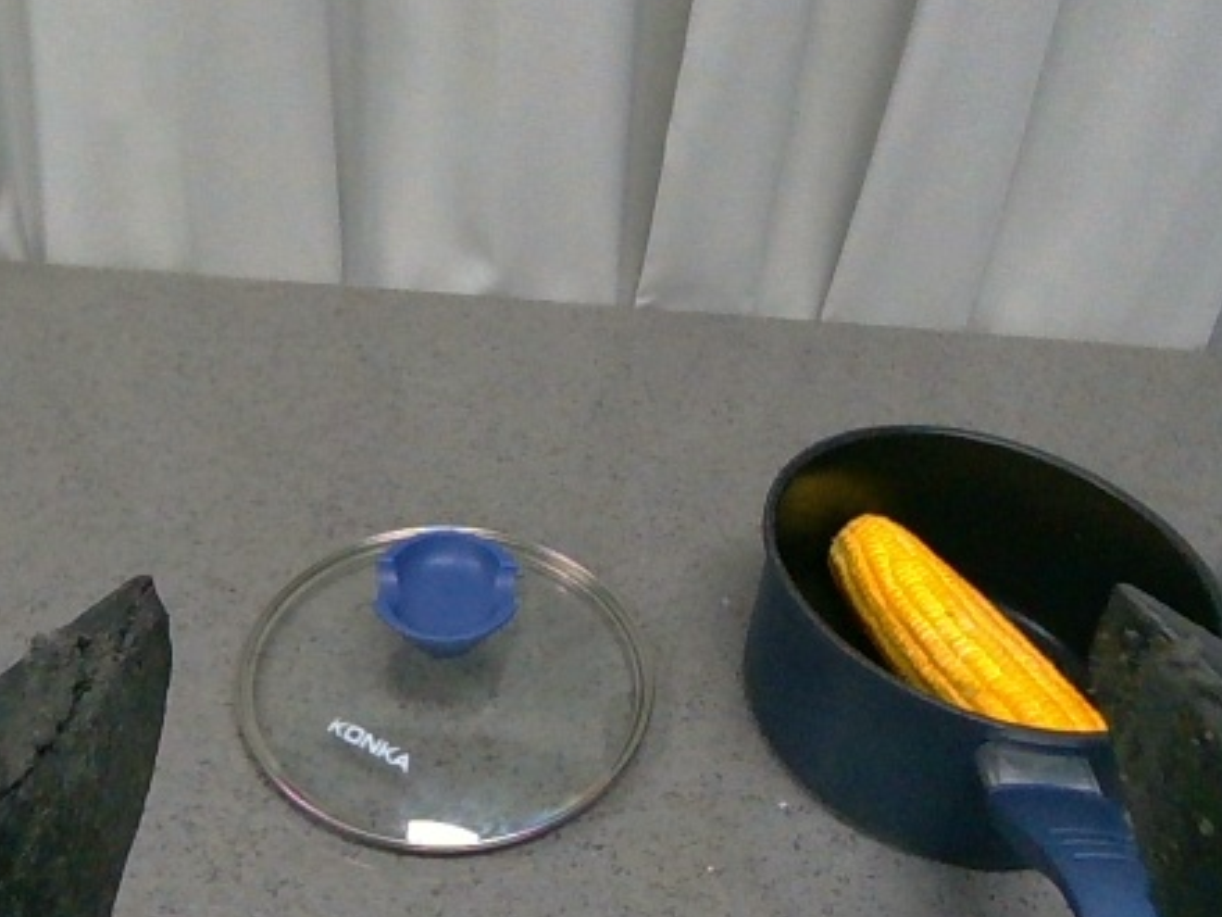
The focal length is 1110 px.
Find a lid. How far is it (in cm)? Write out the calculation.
Pixel: (448, 690)
Edge pixels: (237, 690), (651, 690)
Span in pixels = 651 - 237 = 414 px
True span ≈ 16.9 cm
Depth = focal length · true span / span in pixels = 1110 · 16.9 / 414 = 45.3 cm
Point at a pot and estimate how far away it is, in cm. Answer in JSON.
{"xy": [884, 707], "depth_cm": 37.2}
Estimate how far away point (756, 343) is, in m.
0.72
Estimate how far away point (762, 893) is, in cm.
39.0
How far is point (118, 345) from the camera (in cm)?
66.7
